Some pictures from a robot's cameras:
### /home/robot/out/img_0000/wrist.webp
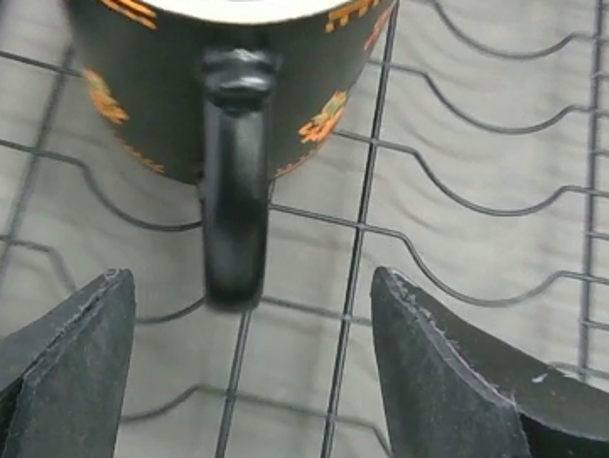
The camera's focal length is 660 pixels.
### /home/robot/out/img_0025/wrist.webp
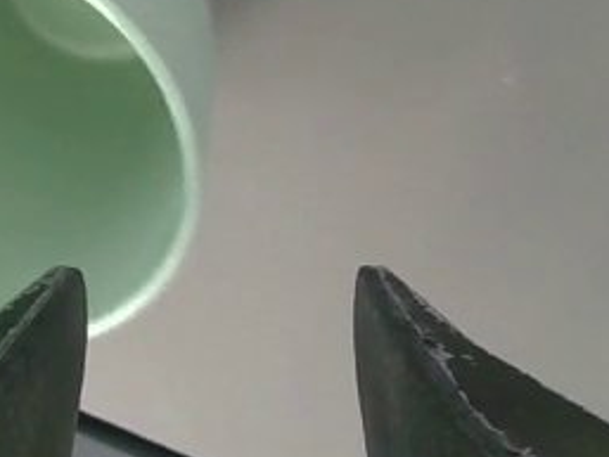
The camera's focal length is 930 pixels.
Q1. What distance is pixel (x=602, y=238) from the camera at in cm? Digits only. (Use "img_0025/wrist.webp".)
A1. 27.8

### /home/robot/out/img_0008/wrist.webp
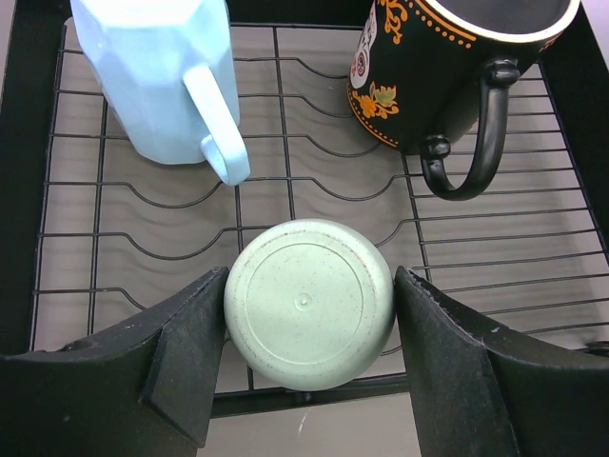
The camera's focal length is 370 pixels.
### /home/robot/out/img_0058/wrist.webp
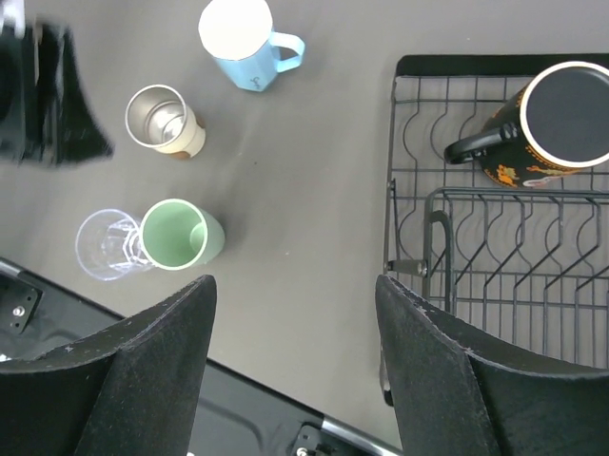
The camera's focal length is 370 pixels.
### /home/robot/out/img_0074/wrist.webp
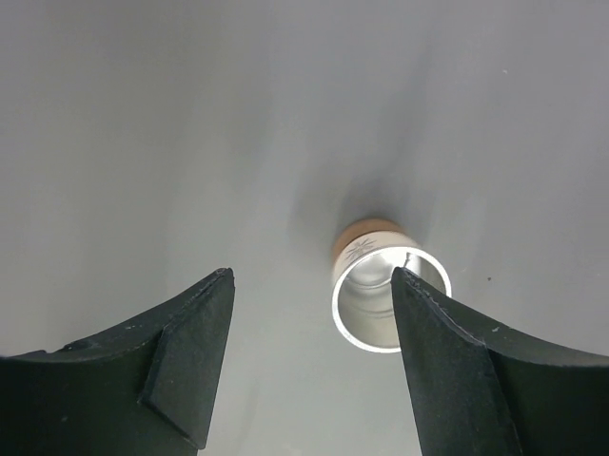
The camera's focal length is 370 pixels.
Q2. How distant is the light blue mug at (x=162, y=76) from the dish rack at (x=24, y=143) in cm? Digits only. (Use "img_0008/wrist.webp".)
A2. 11.5

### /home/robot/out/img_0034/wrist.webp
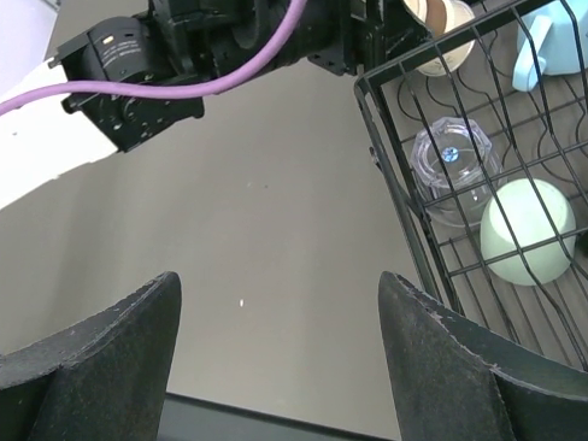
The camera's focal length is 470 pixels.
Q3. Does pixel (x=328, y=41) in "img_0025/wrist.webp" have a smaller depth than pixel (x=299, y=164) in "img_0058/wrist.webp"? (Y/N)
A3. Y

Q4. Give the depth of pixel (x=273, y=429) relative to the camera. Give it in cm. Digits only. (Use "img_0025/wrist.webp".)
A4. 32.3

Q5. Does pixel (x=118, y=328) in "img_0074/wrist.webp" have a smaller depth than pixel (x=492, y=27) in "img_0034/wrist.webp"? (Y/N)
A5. Y

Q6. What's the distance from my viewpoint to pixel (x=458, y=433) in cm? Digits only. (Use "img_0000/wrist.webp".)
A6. 8.8

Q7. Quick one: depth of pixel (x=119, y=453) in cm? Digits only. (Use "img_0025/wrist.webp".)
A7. 32.8

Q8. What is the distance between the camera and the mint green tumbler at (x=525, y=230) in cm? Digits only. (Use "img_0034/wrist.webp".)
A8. 35.1

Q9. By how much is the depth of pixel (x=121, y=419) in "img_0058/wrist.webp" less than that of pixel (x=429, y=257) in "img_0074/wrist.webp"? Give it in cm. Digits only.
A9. 16.6

